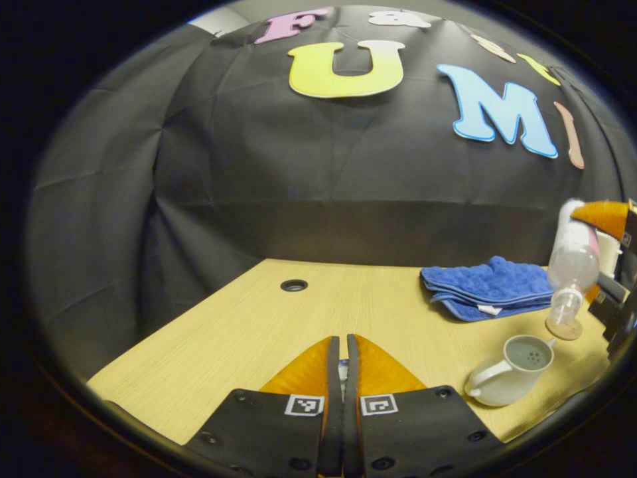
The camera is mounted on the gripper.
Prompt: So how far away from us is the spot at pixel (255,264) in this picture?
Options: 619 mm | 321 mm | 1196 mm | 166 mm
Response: 619 mm

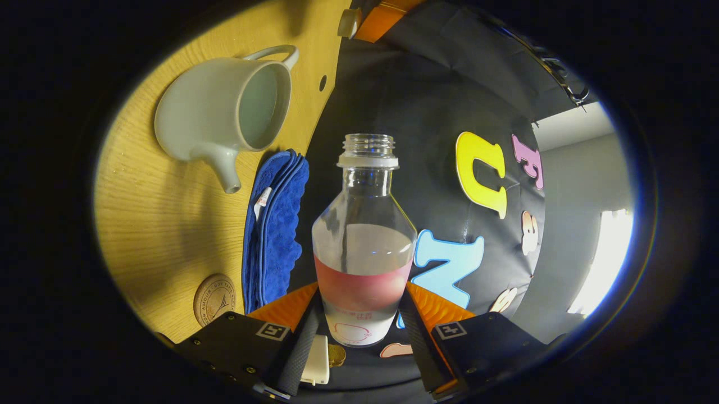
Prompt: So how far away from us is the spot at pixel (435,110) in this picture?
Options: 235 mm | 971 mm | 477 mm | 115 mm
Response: 477 mm

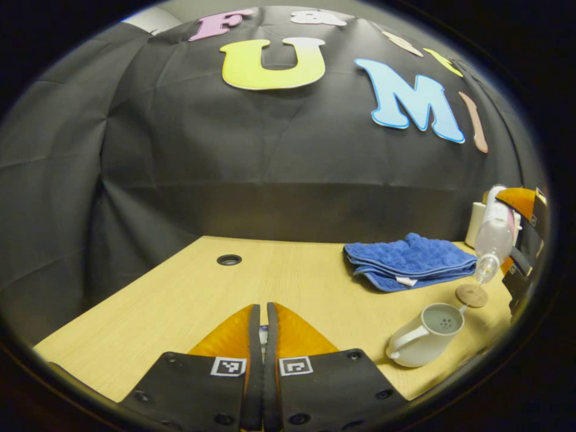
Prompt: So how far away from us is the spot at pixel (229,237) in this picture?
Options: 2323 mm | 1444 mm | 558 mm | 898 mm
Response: 558 mm

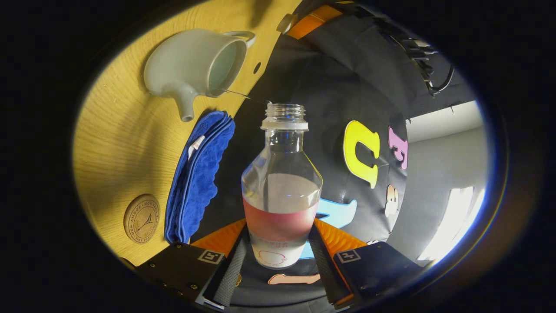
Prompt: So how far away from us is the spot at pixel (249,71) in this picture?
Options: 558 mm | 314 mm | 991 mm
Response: 314 mm

